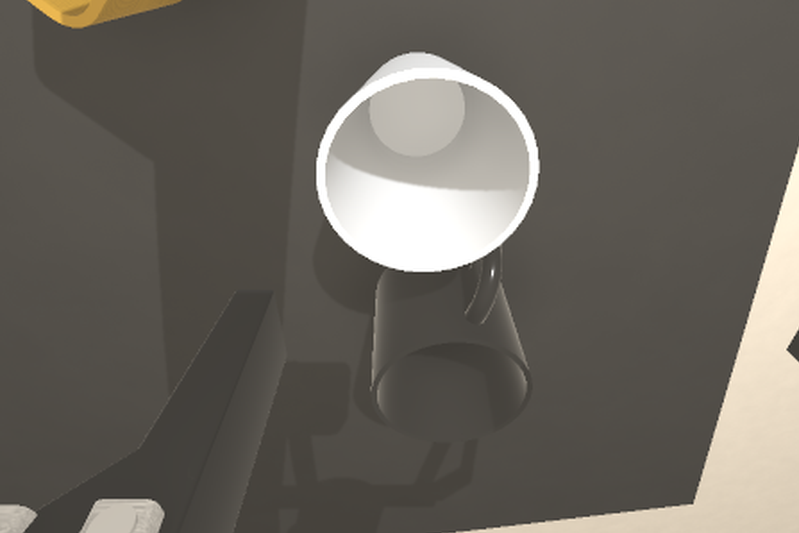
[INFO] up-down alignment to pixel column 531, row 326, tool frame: 154 mm down.
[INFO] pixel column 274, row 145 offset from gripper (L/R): 95 mm left.
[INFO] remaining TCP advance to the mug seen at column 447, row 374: 136 mm.
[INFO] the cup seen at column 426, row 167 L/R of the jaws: Left.
